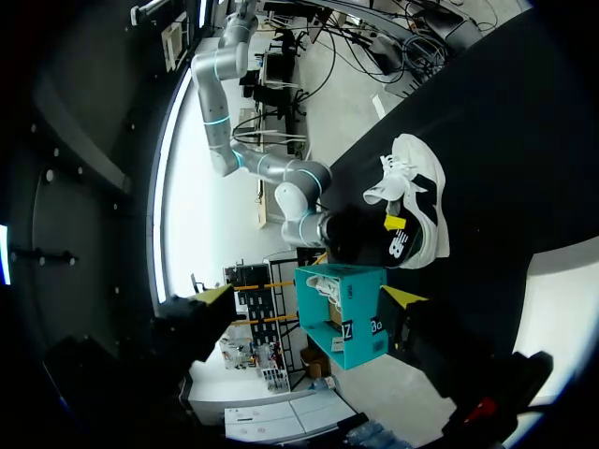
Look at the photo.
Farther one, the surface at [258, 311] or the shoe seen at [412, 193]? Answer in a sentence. The surface at [258, 311] is further.
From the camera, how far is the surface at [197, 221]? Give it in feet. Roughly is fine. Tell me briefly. Close to 10 ft.
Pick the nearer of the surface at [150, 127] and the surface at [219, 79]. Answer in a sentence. The surface at [219, 79] sits closer.
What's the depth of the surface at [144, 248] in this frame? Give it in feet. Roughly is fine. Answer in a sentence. That's 8 ft.
